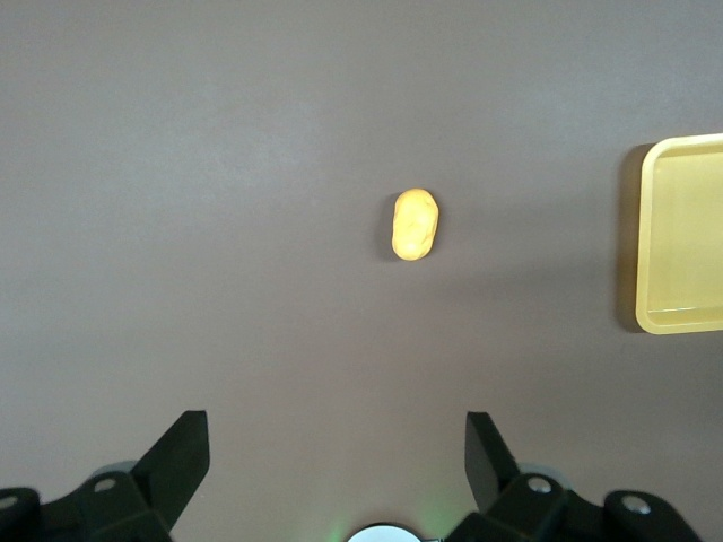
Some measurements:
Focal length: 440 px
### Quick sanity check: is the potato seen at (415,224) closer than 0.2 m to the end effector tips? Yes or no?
No.

